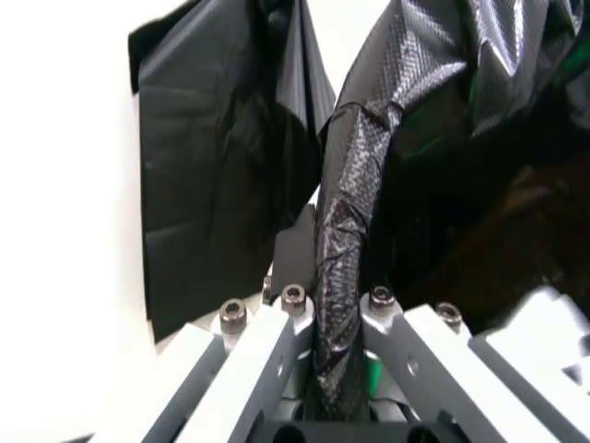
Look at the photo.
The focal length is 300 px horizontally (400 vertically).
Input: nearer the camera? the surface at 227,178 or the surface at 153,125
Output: The surface at 153,125.
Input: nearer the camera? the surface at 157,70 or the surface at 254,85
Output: The surface at 157,70.
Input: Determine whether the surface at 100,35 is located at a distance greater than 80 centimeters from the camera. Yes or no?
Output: No.
